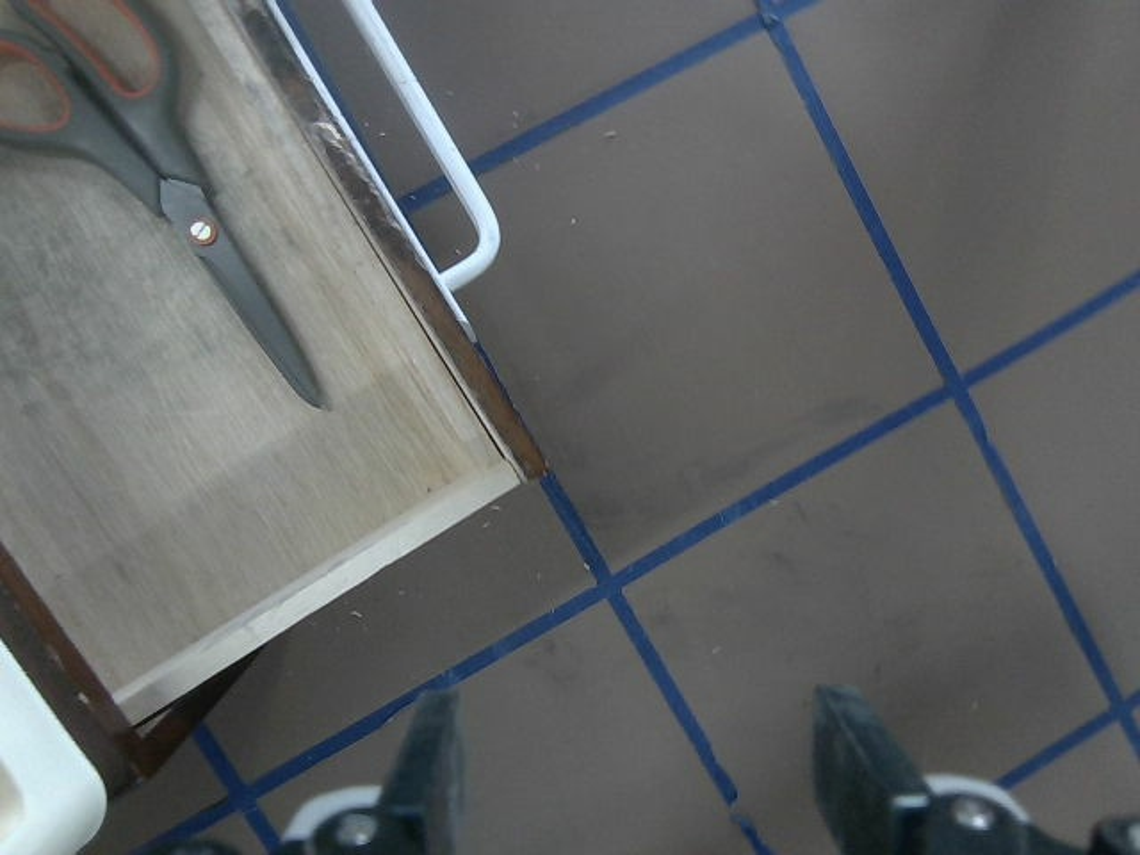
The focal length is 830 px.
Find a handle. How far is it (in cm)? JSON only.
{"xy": [113, 40], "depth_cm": 31.8}
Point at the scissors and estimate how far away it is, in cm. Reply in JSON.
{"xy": [100, 114], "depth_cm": 30.9}
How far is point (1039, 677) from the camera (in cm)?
50.8
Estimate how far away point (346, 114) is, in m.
0.449
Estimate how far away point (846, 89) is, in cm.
47.4
